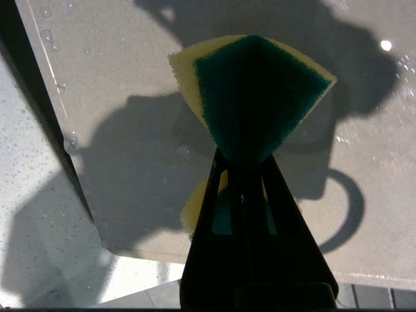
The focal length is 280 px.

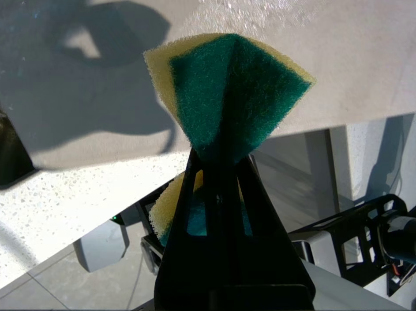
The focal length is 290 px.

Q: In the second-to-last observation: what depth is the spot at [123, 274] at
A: Approximately 34.2 cm
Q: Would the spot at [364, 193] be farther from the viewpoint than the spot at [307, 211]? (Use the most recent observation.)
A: Nope
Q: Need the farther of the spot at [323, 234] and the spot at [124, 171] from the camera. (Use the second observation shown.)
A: The spot at [323, 234]
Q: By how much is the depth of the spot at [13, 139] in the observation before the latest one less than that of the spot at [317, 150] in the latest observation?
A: 36.9 cm
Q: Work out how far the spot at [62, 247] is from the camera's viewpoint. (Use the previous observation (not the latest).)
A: Approximately 33.0 cm
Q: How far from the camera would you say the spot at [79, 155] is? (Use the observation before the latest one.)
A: Approximately 28.6 cm
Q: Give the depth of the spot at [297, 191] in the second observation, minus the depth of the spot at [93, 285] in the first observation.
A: 49.8 cm
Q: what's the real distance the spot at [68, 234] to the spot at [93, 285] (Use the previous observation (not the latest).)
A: Approximately 7.4 cm
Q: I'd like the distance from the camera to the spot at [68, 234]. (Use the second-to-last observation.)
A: Approximately 32.6 cm
